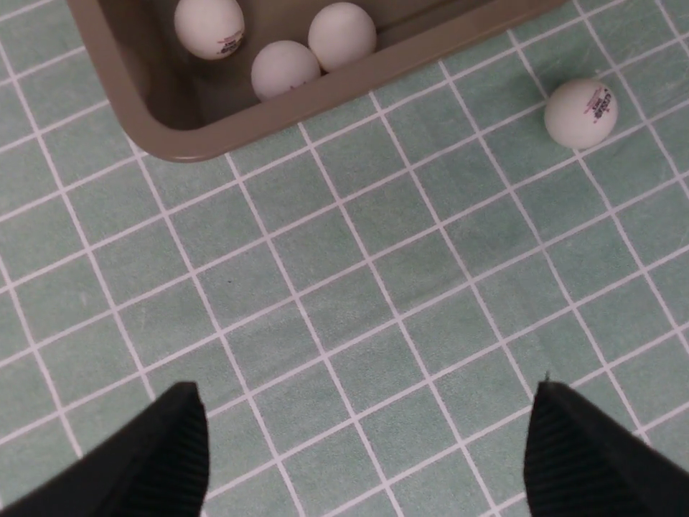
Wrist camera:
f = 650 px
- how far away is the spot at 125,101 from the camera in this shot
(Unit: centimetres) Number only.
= 30.6
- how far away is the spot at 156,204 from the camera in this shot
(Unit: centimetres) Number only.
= 39.0
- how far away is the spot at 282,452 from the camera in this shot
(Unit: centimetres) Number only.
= 36.3
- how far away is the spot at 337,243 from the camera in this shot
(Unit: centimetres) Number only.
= 38.6
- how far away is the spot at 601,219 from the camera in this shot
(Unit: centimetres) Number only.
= 39.1
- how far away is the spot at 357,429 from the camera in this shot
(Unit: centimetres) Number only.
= 36.5
